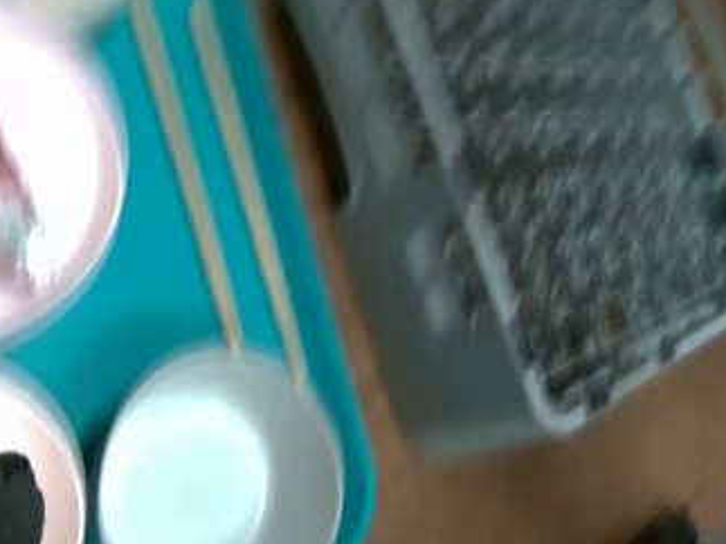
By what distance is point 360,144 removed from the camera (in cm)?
45.3

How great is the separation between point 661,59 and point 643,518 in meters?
0.441

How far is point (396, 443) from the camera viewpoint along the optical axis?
45.7 centimetres

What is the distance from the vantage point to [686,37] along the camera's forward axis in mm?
753

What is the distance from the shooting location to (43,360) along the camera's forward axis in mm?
340

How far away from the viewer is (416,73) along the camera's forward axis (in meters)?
0.413

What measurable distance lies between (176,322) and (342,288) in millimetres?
119

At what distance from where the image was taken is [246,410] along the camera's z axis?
390 millimetres

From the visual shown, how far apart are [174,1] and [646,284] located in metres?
0.408

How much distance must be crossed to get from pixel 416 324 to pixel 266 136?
147 millimetres

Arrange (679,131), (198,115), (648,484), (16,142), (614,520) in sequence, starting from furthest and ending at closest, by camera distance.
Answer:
1. (679,131)
2. (648,484)
3. (614,520)
4. (198,115)
5. (16,142)

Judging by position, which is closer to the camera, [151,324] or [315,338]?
[151,324]

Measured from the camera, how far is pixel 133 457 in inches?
13.77

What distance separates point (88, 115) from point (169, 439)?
168 mm

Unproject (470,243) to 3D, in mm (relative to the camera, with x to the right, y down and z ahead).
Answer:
(61, -16, 409)

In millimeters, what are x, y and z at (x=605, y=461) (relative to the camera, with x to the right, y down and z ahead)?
(194, 151, 583)

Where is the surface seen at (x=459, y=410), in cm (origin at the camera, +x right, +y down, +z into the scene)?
(5.7, 8.1, 43.3)

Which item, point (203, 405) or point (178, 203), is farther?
point (178, 203)

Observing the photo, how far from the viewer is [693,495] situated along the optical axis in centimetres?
64.9

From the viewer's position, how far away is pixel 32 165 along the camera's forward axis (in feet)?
1.164

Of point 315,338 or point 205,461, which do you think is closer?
point 205,461

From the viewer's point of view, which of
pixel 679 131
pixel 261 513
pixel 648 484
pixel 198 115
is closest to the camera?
pixel 261 513

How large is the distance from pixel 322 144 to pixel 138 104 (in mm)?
127
